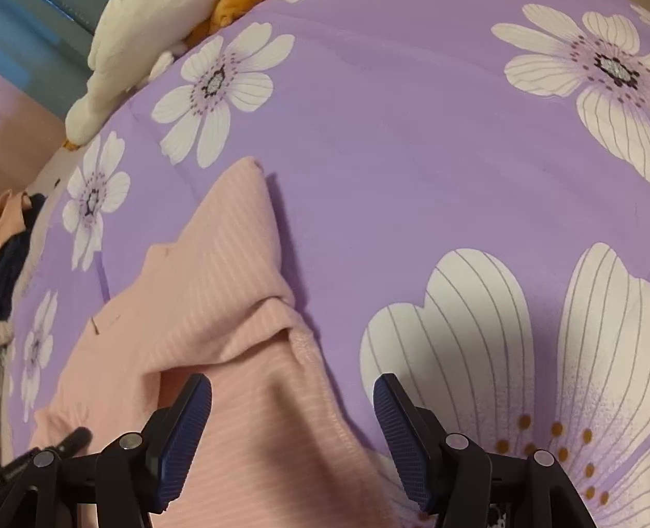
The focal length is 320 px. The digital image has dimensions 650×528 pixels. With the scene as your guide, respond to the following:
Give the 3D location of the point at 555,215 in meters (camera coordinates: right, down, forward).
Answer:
(0.122, -0.029, 0.136)

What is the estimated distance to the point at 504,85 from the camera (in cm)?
18.7

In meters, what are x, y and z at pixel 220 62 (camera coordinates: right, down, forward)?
(-0.137, -0.289, 0.370)

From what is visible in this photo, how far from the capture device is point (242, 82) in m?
0.332

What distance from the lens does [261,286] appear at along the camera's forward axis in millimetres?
171

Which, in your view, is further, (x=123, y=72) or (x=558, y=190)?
(x=123, y=72)

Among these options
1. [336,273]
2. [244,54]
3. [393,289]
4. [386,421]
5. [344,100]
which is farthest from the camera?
[244,54]

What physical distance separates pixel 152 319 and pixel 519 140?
292 millimetres

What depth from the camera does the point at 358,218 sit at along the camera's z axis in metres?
0.193

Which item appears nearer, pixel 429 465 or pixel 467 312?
pixel 429 465

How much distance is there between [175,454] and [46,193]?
3.176 ft

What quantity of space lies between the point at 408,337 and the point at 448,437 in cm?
7.4

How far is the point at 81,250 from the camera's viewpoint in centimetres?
43.5

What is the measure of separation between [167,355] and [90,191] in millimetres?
455

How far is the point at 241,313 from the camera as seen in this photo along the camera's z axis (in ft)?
0.570

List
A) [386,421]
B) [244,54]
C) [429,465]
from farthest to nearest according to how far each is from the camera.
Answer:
[244,54] → [386,421] → [429,465]

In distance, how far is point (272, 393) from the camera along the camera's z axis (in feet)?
0.514

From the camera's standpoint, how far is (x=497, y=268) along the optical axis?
0.141 metres

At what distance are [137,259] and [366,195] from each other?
26.4cm

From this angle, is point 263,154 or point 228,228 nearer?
point 228,228

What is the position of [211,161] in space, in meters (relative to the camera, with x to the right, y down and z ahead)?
(-0.118, -0.112, 0.314)

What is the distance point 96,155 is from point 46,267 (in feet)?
0.938

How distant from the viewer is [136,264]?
1.021 ft
